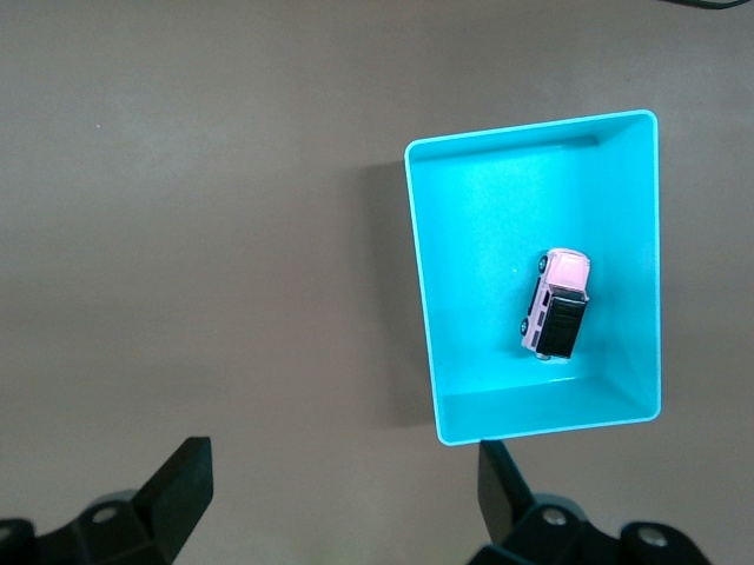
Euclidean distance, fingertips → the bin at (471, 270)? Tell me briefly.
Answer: The Euclidean distance from the gripper fingertips to the bin at (471, 270) is 16.4 in.
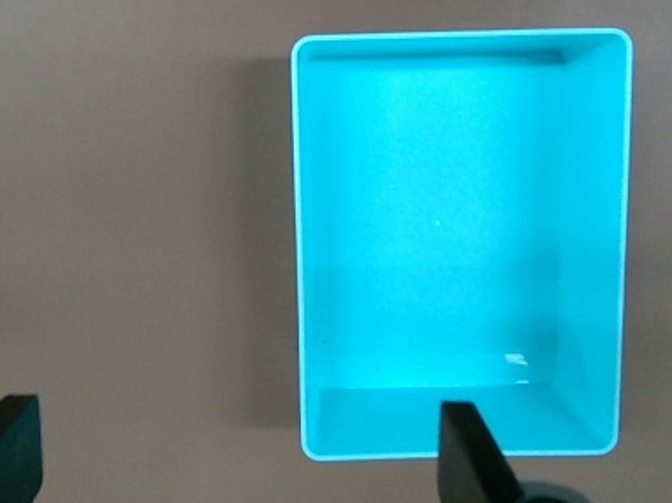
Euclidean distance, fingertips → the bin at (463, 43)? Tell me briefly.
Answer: The Euclidean distance from the gripper fingertips to the bin at (463, 43) is 15.3 in.
